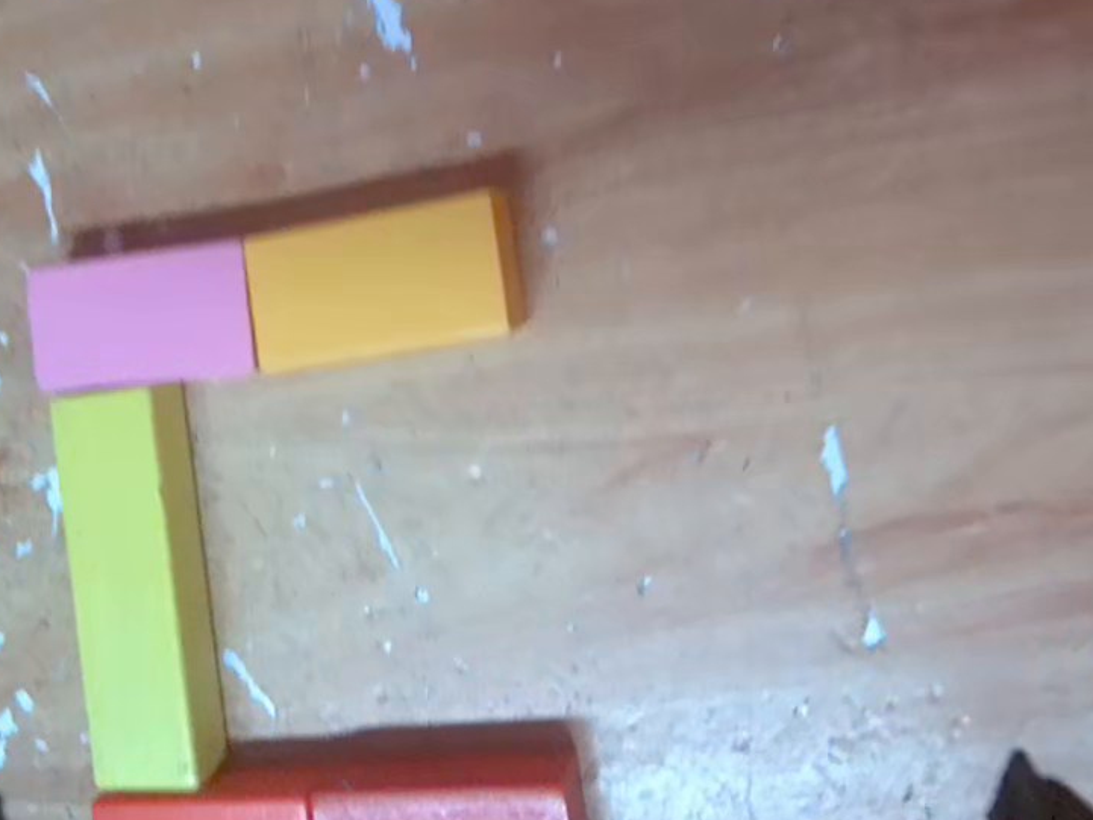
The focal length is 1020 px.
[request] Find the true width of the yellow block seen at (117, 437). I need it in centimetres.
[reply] Roughly 3.3 centimetres.
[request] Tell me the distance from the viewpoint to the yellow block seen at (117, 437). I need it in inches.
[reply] Roughly 9.8 inches.
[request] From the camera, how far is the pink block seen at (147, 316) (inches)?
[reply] Roughly 9.6 inches.
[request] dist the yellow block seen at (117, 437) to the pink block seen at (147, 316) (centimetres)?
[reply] Roughly 3.0 centimetres.
